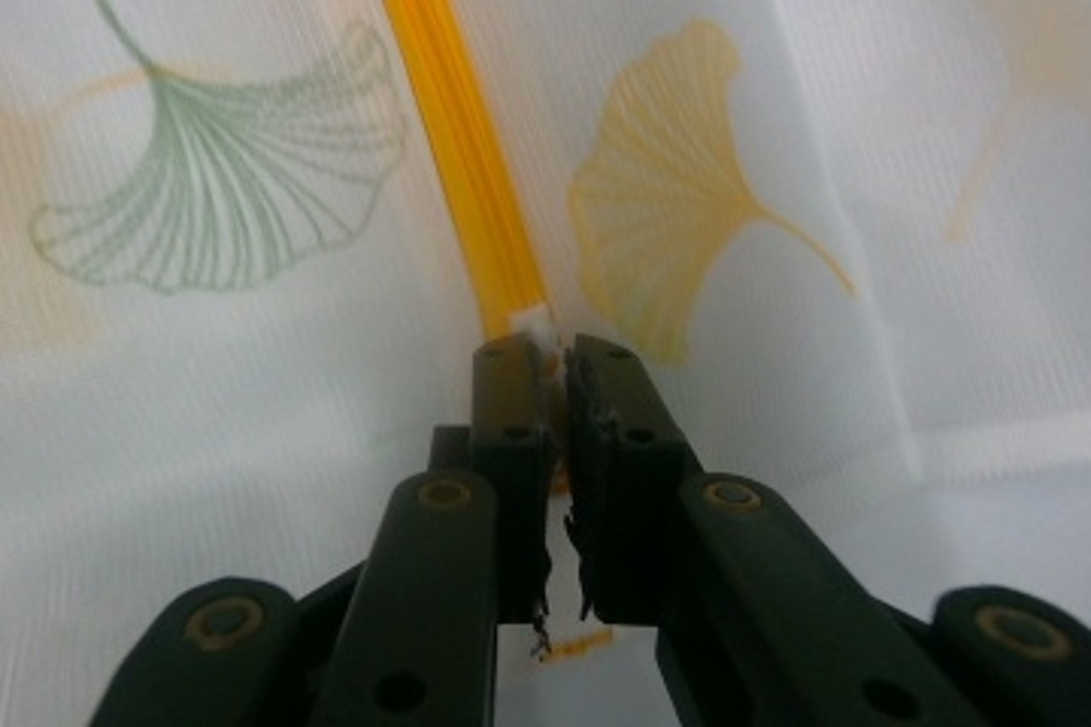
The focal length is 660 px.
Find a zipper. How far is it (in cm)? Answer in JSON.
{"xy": [471, 183], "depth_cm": 10.1}
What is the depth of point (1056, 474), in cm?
13.4
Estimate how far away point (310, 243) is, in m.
0.113
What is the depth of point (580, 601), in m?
0.102
